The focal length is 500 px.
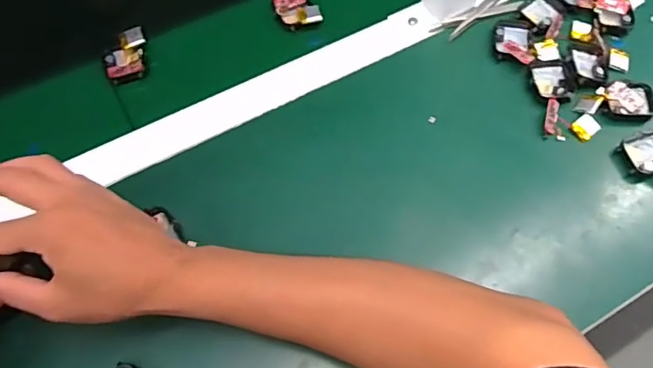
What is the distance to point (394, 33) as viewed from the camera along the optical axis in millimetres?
498

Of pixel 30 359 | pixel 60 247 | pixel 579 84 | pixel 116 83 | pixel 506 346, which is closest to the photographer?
pixel 506 346

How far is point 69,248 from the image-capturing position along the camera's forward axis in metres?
0.319

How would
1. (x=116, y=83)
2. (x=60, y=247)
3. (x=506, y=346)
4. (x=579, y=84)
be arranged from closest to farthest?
(x=506, y=346) → (x=60, y=247) → (x=579, y=84) → (x=116, y=83)

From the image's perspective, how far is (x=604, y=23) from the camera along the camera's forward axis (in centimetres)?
47.6

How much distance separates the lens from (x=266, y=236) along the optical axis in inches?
17.98

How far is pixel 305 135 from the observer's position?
463 millimetres

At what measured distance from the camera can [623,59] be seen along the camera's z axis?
0.458m

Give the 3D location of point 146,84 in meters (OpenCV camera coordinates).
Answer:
(-0.165, -0.091, 0.494)

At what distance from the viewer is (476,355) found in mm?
288

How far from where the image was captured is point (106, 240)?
1.063ft

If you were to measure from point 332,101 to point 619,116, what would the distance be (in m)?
0.259

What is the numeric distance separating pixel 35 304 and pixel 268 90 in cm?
25.5

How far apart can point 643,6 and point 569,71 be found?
12.6 cm

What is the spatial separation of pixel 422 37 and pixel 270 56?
14.9 cm

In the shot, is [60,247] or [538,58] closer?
[60,247]

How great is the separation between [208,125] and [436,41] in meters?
0.228

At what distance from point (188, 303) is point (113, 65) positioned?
0.888 feet

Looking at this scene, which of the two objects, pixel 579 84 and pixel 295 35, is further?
pixel 295 35

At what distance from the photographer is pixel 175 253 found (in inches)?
13.13

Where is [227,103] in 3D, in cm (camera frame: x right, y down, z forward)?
(-8.7, -7.2, 47.2)

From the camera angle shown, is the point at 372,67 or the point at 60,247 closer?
the point at 60,247

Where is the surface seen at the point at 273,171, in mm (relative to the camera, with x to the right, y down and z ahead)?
(-45, -10, 458)
